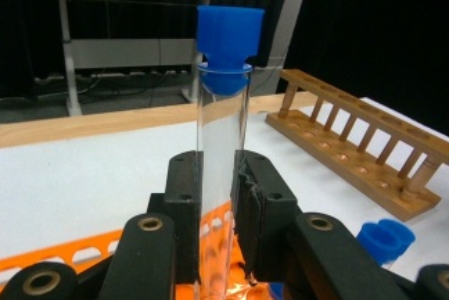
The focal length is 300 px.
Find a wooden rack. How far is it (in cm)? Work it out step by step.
Position in the image: (399, 192)
Opposite edges: (343, 178), (378, 108)
Size in pixels = sqrt((378 - 343)^2 + (178 - 108)^2) = 78 px
Actual size ≈ 9.2 cm
Distance from the camera = focal length * actual size / size in pixels = 300 * 9.2 / 78 = 35.4 cm
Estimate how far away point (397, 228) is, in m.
0.15
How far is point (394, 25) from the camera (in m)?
1.05
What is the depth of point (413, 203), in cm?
33.4
